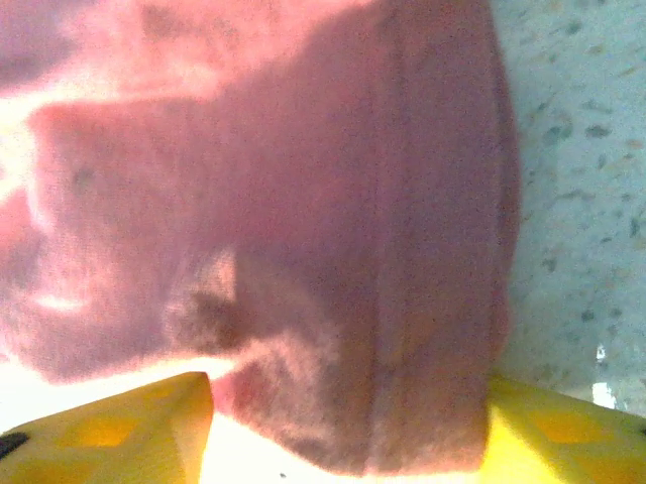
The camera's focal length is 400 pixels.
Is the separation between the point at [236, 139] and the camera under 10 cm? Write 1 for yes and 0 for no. 1
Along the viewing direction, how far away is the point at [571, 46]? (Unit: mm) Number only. 68
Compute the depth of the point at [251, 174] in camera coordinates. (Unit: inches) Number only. 3.3
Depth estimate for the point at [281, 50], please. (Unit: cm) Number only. 7.7
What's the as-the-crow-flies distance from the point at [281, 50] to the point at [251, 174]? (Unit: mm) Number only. 25
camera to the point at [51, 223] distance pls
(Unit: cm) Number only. 9.3
